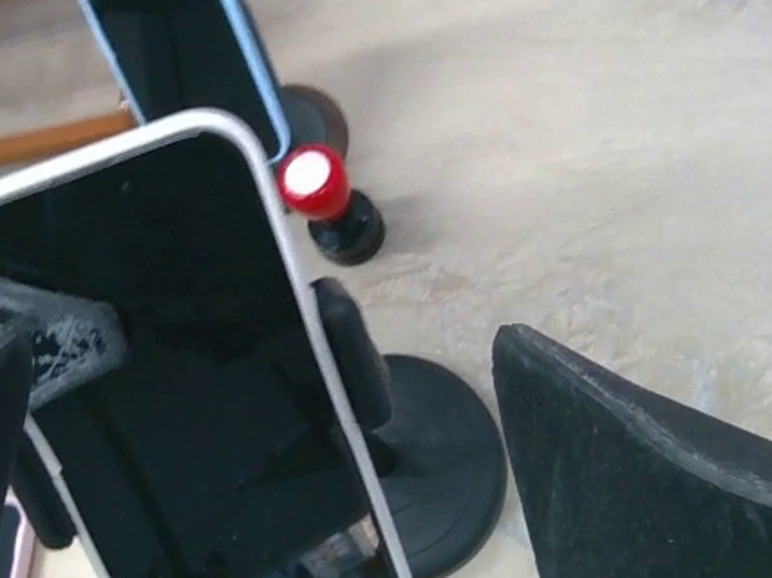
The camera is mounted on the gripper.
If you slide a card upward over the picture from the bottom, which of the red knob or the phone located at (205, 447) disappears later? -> the red knob
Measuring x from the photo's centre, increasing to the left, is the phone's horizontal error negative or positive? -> positive
